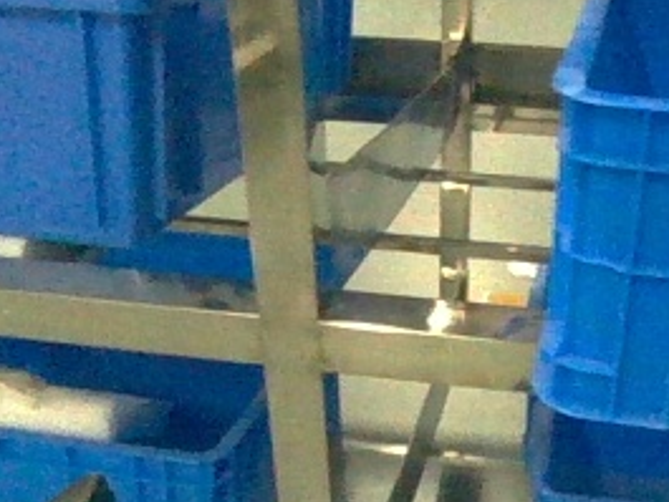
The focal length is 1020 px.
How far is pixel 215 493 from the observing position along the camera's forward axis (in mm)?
906

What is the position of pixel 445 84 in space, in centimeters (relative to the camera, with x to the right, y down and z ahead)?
(12.6, -18.7, 114.3)

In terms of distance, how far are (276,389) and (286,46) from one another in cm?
22.7

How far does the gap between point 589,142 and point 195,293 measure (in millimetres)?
307

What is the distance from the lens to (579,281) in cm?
45.9

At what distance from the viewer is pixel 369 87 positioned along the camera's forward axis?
1.301 m

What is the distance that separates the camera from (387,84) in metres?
1.295

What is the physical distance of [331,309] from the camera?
0.630 meters

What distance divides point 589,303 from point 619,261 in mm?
28

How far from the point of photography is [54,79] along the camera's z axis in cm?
66.6

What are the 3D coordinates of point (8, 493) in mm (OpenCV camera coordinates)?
(-290, 219, 957)

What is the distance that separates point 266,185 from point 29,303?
7.44 inches

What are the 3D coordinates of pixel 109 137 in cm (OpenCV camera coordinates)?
(-14.1, -7.3, 67.4)

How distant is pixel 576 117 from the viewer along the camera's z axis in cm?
42.5

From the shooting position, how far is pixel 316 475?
27.03 inches

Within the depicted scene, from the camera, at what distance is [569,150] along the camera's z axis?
434mm

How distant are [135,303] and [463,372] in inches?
8.13
